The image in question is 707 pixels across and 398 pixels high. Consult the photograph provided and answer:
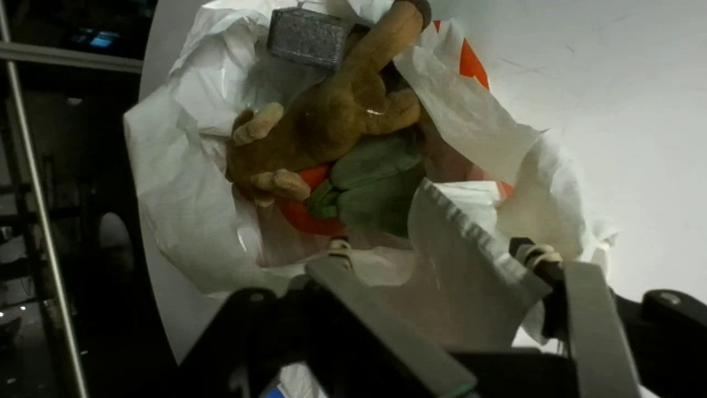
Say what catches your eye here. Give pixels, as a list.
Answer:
- grey block (307, 40)
- brown plush toy (326, 121)
- crumpled white plastic bag (176, 143)

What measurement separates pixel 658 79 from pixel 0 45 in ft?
6.086

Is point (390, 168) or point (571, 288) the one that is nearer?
point (571, 288)

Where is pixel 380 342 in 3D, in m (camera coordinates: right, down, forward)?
(0.005, 0.030, 0.086)

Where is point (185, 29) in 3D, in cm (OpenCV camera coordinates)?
(-22.6, -22.8, 53.8)

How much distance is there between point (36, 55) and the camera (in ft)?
4.774

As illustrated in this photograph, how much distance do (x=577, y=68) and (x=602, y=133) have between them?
4.8 centimetres

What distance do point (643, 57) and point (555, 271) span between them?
0.200 m

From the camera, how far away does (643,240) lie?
0.268 m

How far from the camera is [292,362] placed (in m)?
0.114

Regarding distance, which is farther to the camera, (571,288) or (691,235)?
(691,235)

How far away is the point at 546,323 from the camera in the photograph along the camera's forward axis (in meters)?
0.134

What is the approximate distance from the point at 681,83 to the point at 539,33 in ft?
0.303

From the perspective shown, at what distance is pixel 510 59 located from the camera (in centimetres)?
30.2

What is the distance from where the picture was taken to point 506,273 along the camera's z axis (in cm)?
14.3

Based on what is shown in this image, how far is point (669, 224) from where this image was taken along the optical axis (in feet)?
0.846

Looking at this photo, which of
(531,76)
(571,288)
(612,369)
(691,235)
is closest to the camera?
(612,369)

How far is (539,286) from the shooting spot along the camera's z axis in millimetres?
137
